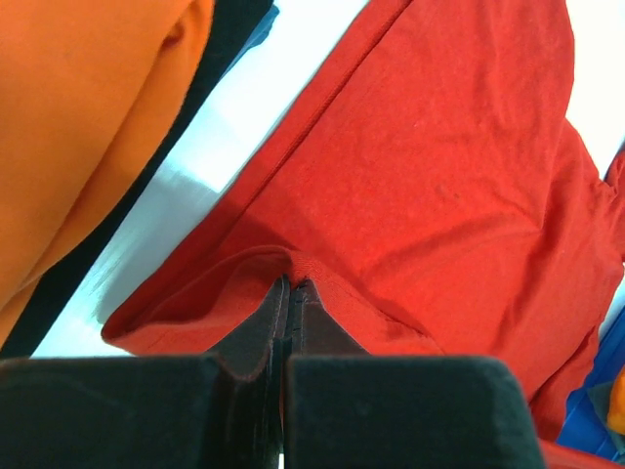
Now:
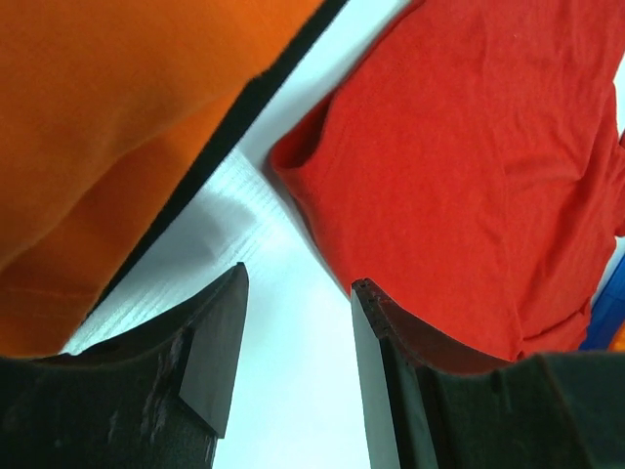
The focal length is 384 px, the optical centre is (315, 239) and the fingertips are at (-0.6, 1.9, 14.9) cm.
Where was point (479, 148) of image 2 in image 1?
[387, 235]
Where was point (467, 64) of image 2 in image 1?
[352, 166]
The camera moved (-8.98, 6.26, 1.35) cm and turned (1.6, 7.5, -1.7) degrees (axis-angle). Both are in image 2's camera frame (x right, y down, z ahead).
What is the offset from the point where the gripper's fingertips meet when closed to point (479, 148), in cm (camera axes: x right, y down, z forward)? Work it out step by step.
In image 1: (387, 235)
Lens distortion: small
With the camera's turn undone = (387, 235) rotated by (-1.6, -7.5, 1.7) degrees = (336, 247)
Disparity in x = 336 - 479 = -143 px
Pixels from centre = 336 - 315 = 21 px
Depth = (focal length * move right - pixels from centre * move ahead) / disparity = (384 * (-8.98) - 21 * 1.35) / (-143) = (-3448.32 - 28.35) / (-143) = -3476.67 / (-143) = 24.3 cm
Right of the camera = (x - centre x) * depth / focal length = (479 - 315) * 24.3 / 384 = 10.4 cm
Down from the camera = (y - centre y) * depth / focal length = (148 - 239) * 24.3 / 384 = -5.8 cm
From the fingertips = (right, down, depth) - fingertips = (10.4, -5.8, 24.3) - (-0.6, 1.9, 14.9) = (11.0, -7.7, 9.4) cm
Would closing now pinch that exact spot? no
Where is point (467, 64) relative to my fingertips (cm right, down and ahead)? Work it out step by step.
In image 1: (352, 166)
Lens distortion: small
With the camera's turn undone = (352, 166) rotated by (-1.6, -7.5, 1.7) degrees = (304, 178)
Disparity in x = 304 - 467 = -163 px
Pixels from centre = 304 - 315 = -11 px
Depth = (focal length * move right - pixels from centre * move ahead) / disparity = (384 * (-8.98) - (-11) * 1.35) / (-163) = (-3448.32 - (-14.85)) / (-163) = -3433.47 / (-163) = 21.1 cm
Right of the camera ~ 8.5 cm
Down from the camera ~ -9.7 cm
From the fingertips = (right, down, depth) - fingertips = (8.5, -9.7, 21.1) - (-0.6, 1.9, 14.9) = (9.1, -11.6, 6.2) cm
Would closing now pinch that exact spot? no
